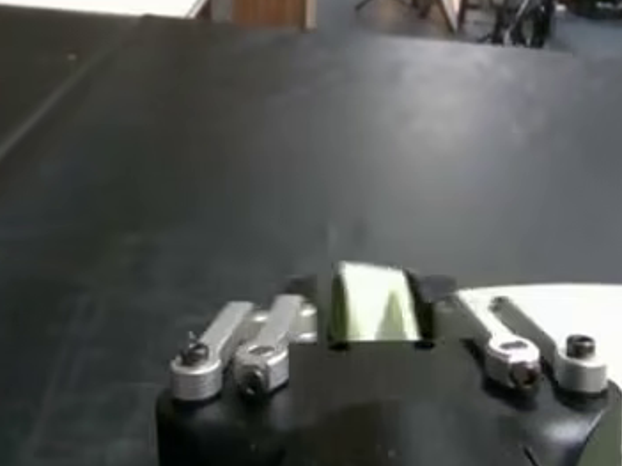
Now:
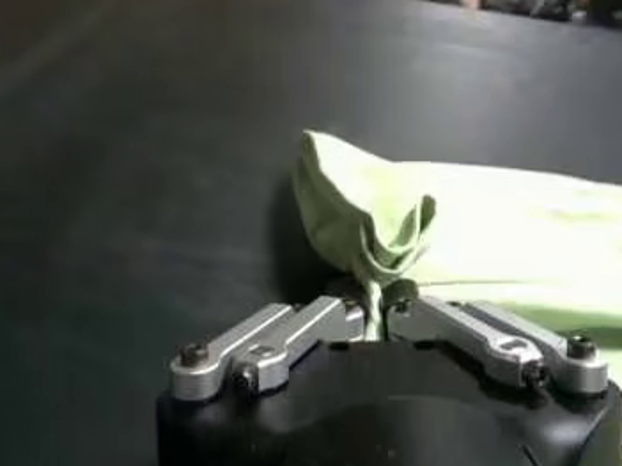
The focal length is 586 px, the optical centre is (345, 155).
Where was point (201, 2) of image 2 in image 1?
[173, 64]
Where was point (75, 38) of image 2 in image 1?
[33, 127]
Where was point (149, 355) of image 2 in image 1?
out of view
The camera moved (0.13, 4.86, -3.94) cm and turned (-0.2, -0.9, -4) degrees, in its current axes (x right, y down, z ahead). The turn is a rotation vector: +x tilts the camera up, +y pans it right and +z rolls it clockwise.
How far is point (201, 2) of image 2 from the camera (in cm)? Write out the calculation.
In image 1: (173, 64)
Lens distortion: small
Corrected for the turn = (173, 64) rotated by (0.2, 0.9, 4) degrees = (190, 51)
Shift in y = 51 - 2 = 49 px
Pixels from centre = 51 - 155 = -104 px
Depth = (focal length × move down - pixels from centre × move ahead) / shift = (586 × 4.86 - (-104) × (-3.94)) / 49 = (2847.96 - 409.76) / 49 = 2438.2 / 49 = 49.8 cm
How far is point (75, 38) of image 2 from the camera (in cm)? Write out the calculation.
In image 1: (33, 127)
Lens distortion: small
Corrected for the turn = (33, 127) rotated by (0.2, 0.9, 4) degrees = (47, 104)
Shift in y = 104 - 38 = 66 px
Pixels from centre = 104 - 155 = -51 px
Depth = (focal length × move down - pixels from centre × move ahead) / shift = (586 × 4.86 - (-51) × (-3.94)) / 66 = (2847.96 - 200.94) / 66 = 2647.02 / 66 = 40.1 cm
